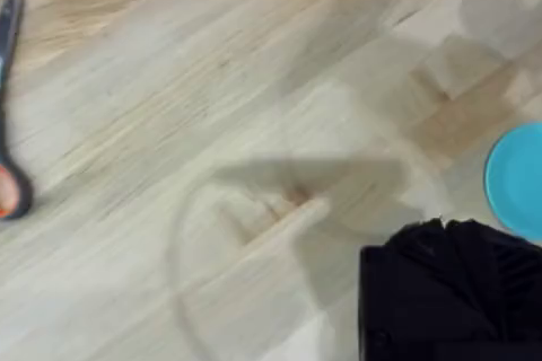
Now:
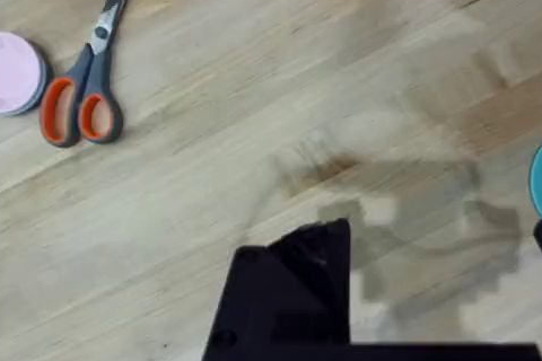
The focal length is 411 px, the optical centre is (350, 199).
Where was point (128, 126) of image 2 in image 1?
[40, 195]
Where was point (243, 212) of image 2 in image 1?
[194, 271]
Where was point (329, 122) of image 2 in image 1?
[275, 159]
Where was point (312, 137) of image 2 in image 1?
[259, 177]
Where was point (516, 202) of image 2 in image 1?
[475, 213]
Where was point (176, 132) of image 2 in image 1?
[101, 194]
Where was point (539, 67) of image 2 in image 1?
[476, 76]
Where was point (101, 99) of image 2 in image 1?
[1, 169]
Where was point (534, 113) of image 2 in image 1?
[479, 122]
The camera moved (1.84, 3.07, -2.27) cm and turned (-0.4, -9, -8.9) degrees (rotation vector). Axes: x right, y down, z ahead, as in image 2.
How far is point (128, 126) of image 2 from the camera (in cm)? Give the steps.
In image 1: (40, 195)
Lens distortion: small
With the camera's turn undone = (40, 195) rotated by (0.4, 9, 8.9) degrees = (135, 154)
Shift in y = 154 - 126 = 28 px
Pixels from centre = 154 - 199 = -45 px
Depth = (focal length * move down - pixels from centre * move ahead) / shift = (411 * 3.07 - (-45) * (-2.27)) / 28 = (1261.77 - 102.15) / 28 = 1159.62 / 28 = 41.4 cm
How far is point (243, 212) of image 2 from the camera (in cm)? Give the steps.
In image 1: (194, 271)
Lens distortion: small
With the camera's turn undone = (194, 271) rotated by (0.4, 9, 8.9) degrees = (256, 246)
Shift in y = 246 - 212 = 34 px
Pixels from centre = 246 - 199 = 47 px
Depth = (focal length * move down - pixels from centre * move ahead) / shift = (411 * 3.07 - 47 * (-2.27)) / 34 = (1261.77 - (-106.69)) / 34 = 1368.46 / 34 = 40.2 cm
